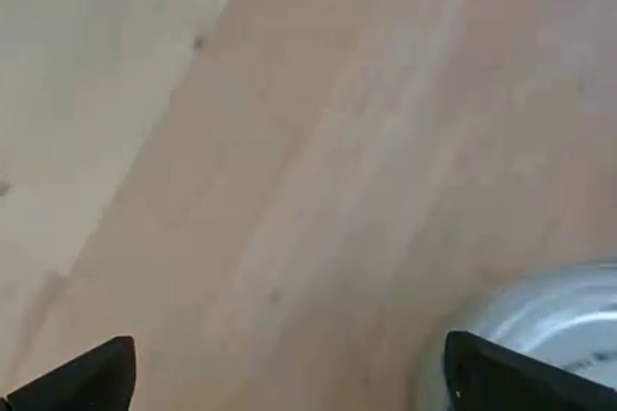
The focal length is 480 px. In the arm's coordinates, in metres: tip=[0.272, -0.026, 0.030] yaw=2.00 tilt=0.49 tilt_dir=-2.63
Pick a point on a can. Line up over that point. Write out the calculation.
Can: at (614, 320)
Where the gripper would land: (284, 346)
Offset right in the image ~ 0.079 m
Offset up in the image ~ 0.005 m
Image right, in the arm's axes = (cos(yaw), sin(yaw)) = (cos(2.00), sin(2.00)) = (-0.416, 0.909)
Image up, in the arm's axes = (-sin(yaw), cos(yaw)) = (-0.909, -0.416)
Move = offset right * image right + offset up * image up = 0.079 * (-0.416, 0.909) + 0.005 * (-0.909, -0.416) = (-0.037, 0.070) m
New position = tip + move = (0.272, -0.026) + (-0.037, 0.070) = (0.235, 0.044) m
Distance to move = sqrt((-0.037)**2 + 0.070**2) = 0.079 m
Already lined up (within 0.02 m)? 0.079 >= 0.02, so no
